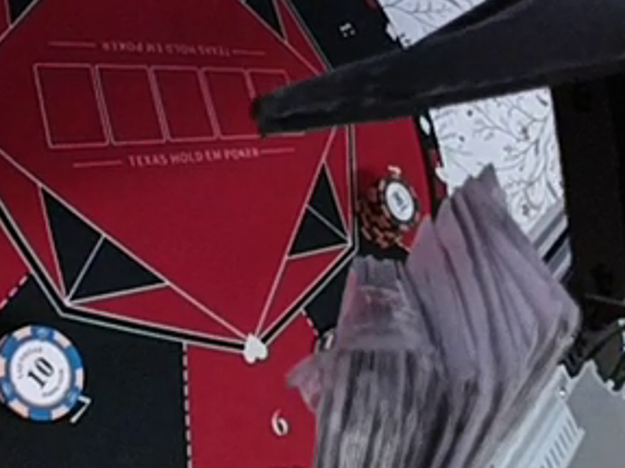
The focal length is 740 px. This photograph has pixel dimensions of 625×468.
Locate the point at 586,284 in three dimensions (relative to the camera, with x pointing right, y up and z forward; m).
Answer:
(0.057, -0.012, 0.150)

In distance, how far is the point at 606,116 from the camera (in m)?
0.134

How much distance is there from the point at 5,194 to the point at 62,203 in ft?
0.098

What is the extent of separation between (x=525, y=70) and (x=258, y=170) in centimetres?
35.6

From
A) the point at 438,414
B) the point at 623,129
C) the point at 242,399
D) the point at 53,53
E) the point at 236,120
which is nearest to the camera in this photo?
the point at 438,414

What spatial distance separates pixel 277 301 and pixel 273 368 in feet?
0.131

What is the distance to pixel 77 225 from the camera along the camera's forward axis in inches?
13.82

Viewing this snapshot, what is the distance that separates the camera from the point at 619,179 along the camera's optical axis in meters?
0.135

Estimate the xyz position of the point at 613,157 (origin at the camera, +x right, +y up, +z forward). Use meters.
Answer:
(0.058, 0.014, 0.135)

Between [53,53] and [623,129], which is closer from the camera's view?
[623,129]

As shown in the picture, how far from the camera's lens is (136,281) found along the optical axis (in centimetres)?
36.5

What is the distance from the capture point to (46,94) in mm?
356

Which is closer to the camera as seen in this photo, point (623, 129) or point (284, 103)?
point (284, 103)

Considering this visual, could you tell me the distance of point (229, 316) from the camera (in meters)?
0.398

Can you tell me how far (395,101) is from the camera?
0.094m

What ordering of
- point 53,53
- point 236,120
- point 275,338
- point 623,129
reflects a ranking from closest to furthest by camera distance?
1. point 623,129
2. point 53,53
3. point 275,338
4. point 236,120

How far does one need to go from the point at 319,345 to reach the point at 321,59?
207 millimetres

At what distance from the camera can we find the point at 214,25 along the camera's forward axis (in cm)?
45.3

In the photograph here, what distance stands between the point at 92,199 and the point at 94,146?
0.093ft

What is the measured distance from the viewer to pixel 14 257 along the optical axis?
0.322m

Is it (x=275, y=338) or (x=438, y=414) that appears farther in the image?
(x=275, y=338)

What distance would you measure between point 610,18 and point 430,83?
0.088 feet

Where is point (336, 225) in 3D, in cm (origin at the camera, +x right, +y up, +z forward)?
(1.5, 0.6, 47.7)
